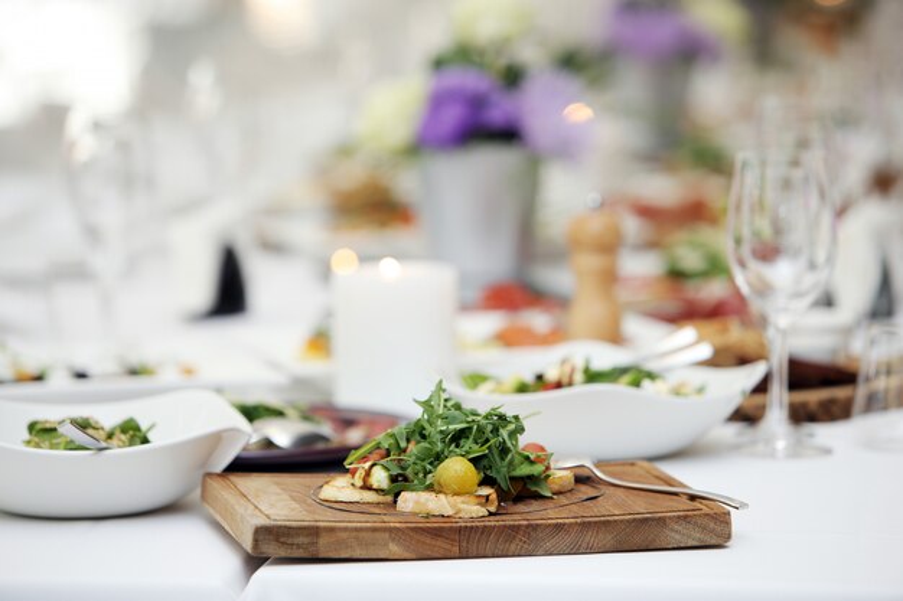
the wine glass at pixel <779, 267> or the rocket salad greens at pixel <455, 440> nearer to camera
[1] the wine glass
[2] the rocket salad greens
[2]
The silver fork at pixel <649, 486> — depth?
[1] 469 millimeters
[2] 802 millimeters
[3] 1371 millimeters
[3]
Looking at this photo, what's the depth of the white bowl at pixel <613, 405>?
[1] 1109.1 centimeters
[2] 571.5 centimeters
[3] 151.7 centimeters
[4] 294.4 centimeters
[3]
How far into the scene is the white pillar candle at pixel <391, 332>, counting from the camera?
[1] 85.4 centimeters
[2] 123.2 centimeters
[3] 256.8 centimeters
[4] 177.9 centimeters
[4]
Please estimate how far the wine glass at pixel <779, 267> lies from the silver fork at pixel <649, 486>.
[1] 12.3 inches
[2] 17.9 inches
[1]
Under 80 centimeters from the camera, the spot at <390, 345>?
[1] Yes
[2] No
[2]
